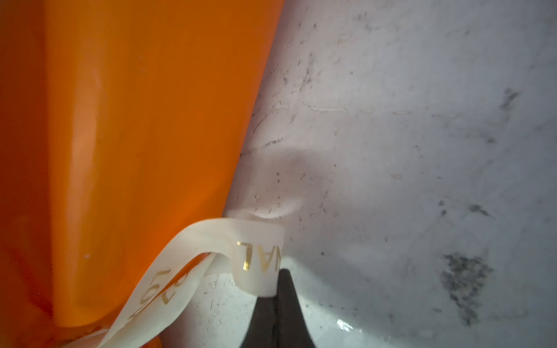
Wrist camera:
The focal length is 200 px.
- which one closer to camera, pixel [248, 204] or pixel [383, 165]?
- Pixel [383, 165].
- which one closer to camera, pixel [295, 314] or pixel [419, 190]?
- Pixel [295, 314].
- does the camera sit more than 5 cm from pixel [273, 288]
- Yes.
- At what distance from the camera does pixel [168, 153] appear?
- Roughly 8.1 cm from the viewpoint.
